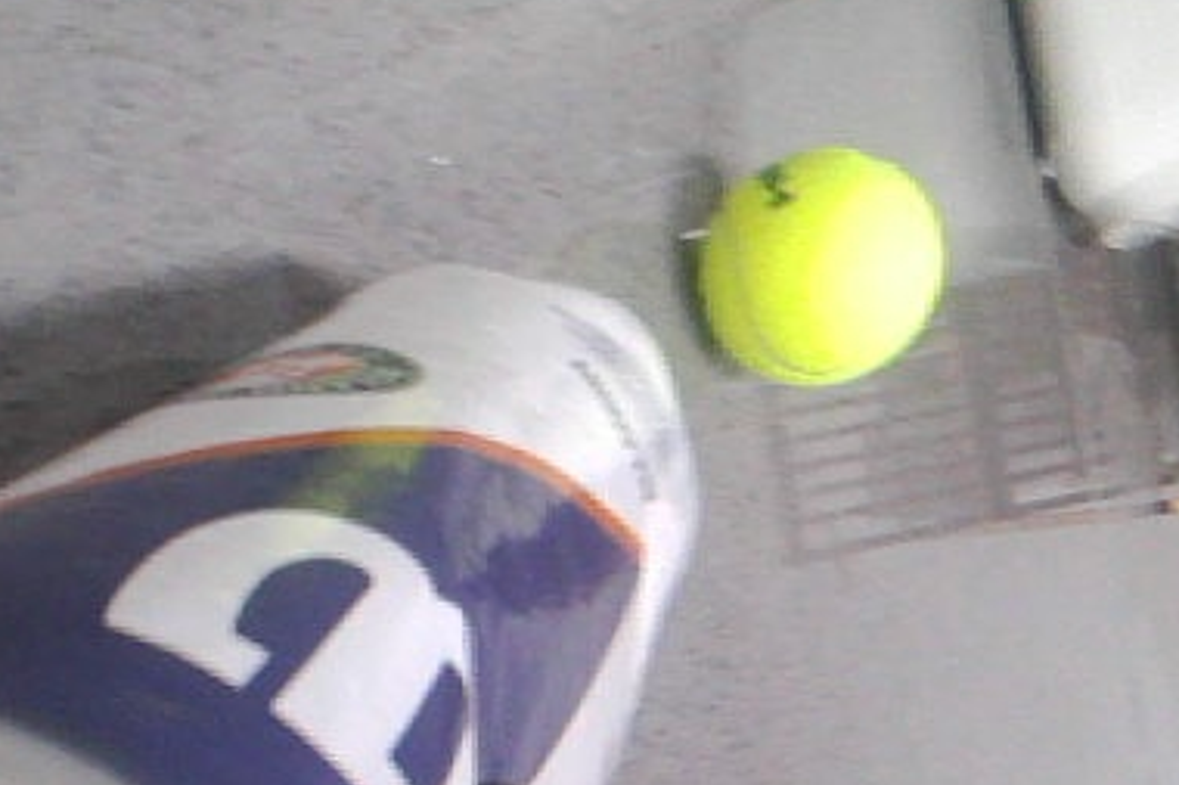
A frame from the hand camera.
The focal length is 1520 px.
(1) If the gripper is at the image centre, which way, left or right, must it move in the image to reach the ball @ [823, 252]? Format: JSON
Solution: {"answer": "right"}
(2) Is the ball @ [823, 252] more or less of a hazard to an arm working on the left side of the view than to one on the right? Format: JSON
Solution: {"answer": "less"}
